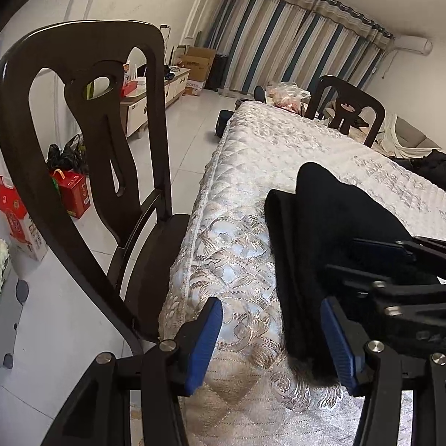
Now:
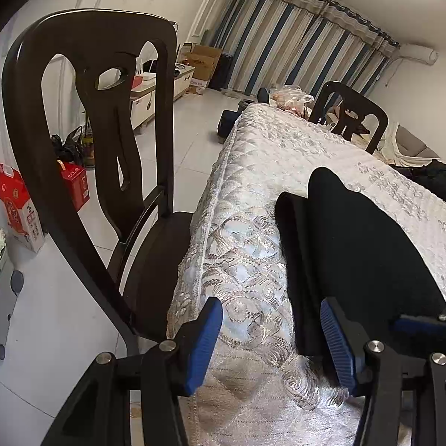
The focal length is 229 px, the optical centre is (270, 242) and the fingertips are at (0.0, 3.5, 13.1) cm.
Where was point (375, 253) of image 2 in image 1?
[369, 247]
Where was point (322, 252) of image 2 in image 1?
[311, 249]
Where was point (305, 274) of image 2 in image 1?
[291, 273]
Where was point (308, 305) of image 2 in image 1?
[295, 305]
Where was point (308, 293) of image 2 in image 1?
[294, 293]
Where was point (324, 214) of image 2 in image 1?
[311, 210]
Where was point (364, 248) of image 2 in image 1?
[357, 243]
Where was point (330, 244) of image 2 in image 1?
[320, 240]
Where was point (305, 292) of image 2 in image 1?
[292, 292]
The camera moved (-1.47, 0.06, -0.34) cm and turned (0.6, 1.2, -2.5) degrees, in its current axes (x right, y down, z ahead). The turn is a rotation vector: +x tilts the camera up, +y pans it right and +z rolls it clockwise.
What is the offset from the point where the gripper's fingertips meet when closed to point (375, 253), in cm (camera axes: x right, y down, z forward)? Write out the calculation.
In image 1: (369, 247)
Lens distortion: too large to triangulate
Depth by eye ≈ 23.7 cm
Right of the camera ≈ 11.7 cm
Down from the camera ≈ 1.2 cm
Offset = (right, down, depth) - fingertips = (11.7, 1.2, 23.7) - (0.0, 3.5, 13.1) = (11.7, -2.3, 10.6) cm
Between the fingers? no
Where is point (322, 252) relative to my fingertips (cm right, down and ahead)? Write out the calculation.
In image 1: (311, 249)
Lens distortion: small
With the camera's turn undone = (311, 249) rotated by (-0.6, -1.2, 2.5) degrees = (306, 253)
Shift in x = 306 - 322 = -16 px
Pixels from centre = 306 - 270 = 36 px
Depth = (focal length * move right - pixels from centre * move ahead) / shift = (229 * (-1.47) - 36 * (-0.34)) / (-16) = (-336.63 - (-12.24)) / (-16) = -324.39 / (-16) = 20.3 cm
Right of the camera = (x - centre x) * depth / focal length = (322 - 270) * 20.3 / 229 = 4.6 cm
Down from the camera = (y - centre y) * depth / focal length = (252 - 242) * 20.3 / 229 = 0.9 cm
Offset = (right, down, depth) - fingertips = (4.6, 0.9, 20.3) - (0.0, 3.5, 13.1) = (4.6, -2.6, 7.2) cm
Between the fingers? no
